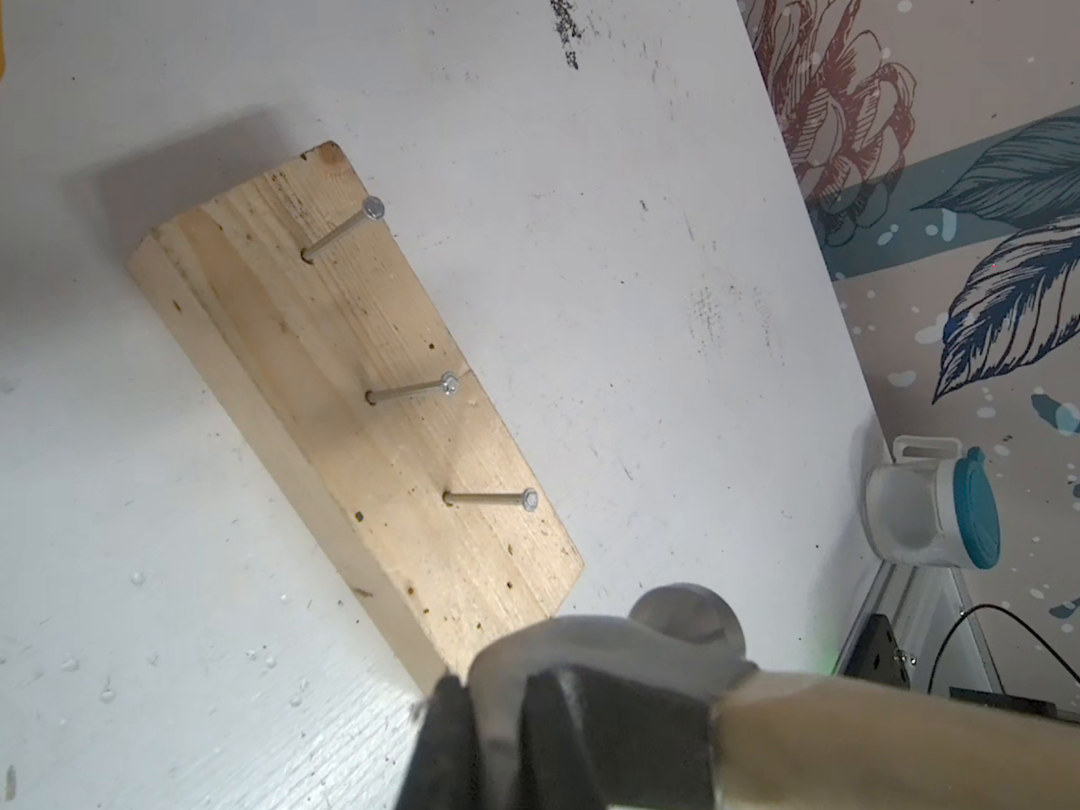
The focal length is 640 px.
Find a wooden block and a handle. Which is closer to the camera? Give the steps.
Wooden block: at (293, 332), depth ≈ 22.0 cm
Handle: at (941, 446), depth ≈ 58.7 cm
Comparison: 22.0 < 58.7
Closer: wooden block
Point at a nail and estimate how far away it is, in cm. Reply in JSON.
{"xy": [450, 383], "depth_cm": 21.6}
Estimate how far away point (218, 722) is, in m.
0.22
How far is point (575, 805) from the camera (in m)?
0.07
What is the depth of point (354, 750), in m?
0.24
